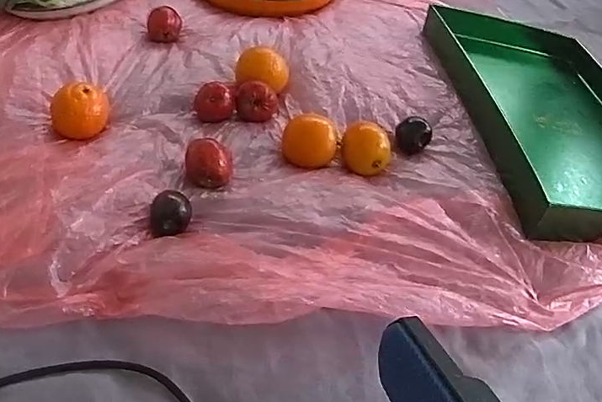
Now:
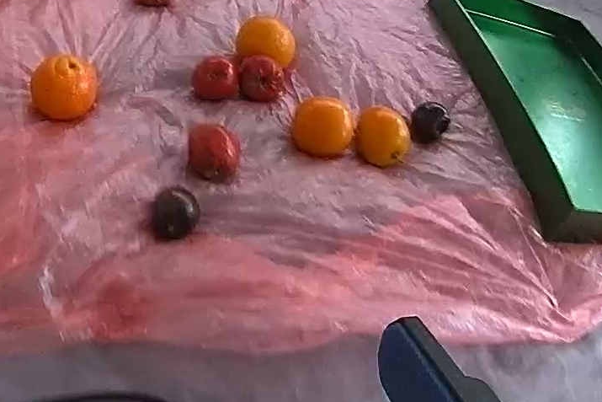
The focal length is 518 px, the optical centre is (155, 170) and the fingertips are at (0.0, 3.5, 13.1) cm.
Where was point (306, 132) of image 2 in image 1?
[293, 146]
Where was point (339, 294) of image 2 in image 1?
[312, 277]
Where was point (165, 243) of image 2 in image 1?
[160, 237]
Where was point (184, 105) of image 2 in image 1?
[187, 126]
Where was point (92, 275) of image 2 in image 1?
[95, 263]
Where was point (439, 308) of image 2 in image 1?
[407, 291]
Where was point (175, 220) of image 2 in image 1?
[169, 219]
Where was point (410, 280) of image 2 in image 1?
[383, 270]
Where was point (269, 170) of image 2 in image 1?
[259, 179]
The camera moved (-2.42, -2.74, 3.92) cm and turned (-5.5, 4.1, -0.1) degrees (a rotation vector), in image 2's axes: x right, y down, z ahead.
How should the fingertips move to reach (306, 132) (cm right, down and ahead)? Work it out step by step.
Same point in image 1: (293, 146)
Lens distortion: small
With the camera's turn undone = (293, 146) rotated by (5.5, -4.1, 0.1) degrees = (255, 97)
Disparity in x = 255 - 306 = -51 px
Pixels from centre = 255 - 155 = 100 px
Depth = (focal length * move right - pixels from centre * move ahead) / disparity = (518 * (-2.42) - 100 * 3.92) / (-51) = (-1253.56 - 392) / (-51) = -1645.56 / (-51) = 32.3 cm
Right of the camera: about 9.7 cm
Down from the camera: about -2.5 cm
Offset = (right, down, depth) - fingertips = (9.7, -2.5, 32.3) - (0.0, 3.5, 13.1) = (9.7, -6.0, 19.2) cm
Between the fingers? no
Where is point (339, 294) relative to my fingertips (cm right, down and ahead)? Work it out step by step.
Same point in image 1: (312, 277)
Lens distortion: large, but it has little effect on this depth
With the camera's turn undone = (312, 277) rotated by (5.5, -4.1, 0.1) degrees = (270, 225)
Disparity in x = 270 - 339 = -69 px
Pixels from centre = 270 - 155 = 115 px
Depth = (focal length * move right - pixels from centre * move ahead) / disparity = (518 * (-2.42) - 115 * 3.92) / (-69) = (-1253.56 - 450.8) / (-69) = -1704.36 / (-69) = 24.7 cm
Right of the camera: about 9.4 cm
Down from the camera: about 6.3 cm
Offset = (right, down, depth) - fingertips = (9.4, 6.3, 24.7) - (0.0, 3.5, 13.1) = (9.4, 2.8, 11.6) cm
Between the fingers? no
